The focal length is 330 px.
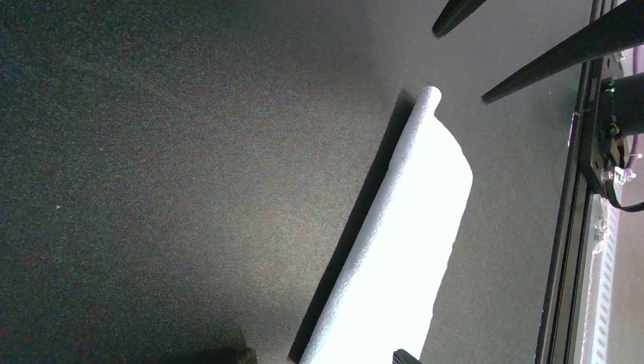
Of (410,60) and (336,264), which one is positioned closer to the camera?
(336,264)

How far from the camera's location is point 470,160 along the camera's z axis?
0.662ft

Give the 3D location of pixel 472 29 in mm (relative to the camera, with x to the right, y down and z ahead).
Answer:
(98, -103, 217)

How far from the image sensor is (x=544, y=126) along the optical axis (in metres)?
0.275

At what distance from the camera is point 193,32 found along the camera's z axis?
4.29 inches

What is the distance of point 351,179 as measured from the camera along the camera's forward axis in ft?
0.473

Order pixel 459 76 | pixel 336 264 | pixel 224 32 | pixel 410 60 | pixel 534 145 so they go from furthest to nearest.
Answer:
pixel 534 145, pixel 459 76, pixel 410 60, pixel 336 264, pixel 224 32

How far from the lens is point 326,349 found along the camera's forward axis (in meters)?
0.121

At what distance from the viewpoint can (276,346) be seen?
11.7 cm

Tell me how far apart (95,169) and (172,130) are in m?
0.024

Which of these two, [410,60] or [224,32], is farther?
[410,60]

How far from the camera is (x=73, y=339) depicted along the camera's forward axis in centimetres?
8.4

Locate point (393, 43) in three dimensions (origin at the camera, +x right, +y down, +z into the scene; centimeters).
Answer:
(3.5, -7.2, 16.8)

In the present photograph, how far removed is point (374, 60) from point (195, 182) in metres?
0.103

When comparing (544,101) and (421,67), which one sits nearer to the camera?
(421,67)

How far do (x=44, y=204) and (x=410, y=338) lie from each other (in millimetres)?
147

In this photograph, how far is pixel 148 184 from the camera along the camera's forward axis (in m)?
0.098

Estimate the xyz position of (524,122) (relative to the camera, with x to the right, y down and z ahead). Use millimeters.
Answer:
(153, -48, 252)

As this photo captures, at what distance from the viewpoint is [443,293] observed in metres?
0.175

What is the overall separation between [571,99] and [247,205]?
350 mm

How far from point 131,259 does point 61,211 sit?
0.021 m

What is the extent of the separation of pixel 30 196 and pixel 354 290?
0.106 meters

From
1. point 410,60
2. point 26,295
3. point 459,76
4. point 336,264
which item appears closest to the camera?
point 26,295
